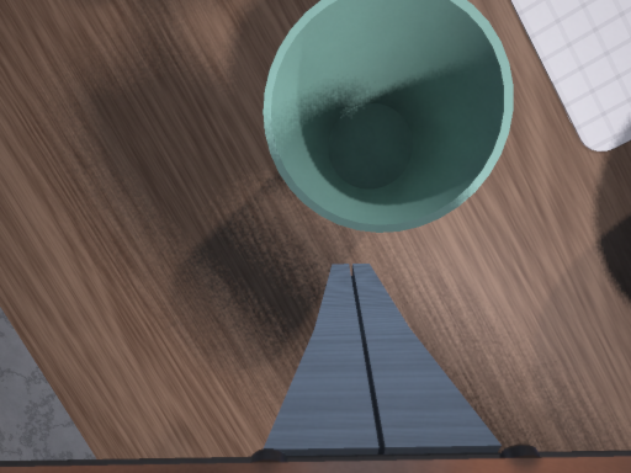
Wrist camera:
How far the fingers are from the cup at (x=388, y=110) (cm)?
Estimated at 15.9 cm.

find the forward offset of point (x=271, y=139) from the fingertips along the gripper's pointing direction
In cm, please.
Point (x=271, y=139): 4.9 cm.

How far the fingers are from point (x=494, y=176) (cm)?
17.3 cm, roughly.

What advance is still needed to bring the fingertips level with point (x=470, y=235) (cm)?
Around 11.5 cm to go.

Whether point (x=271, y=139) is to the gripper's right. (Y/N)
N.

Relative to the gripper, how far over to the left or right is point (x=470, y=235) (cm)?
Maybe 9.8 cm to the right.

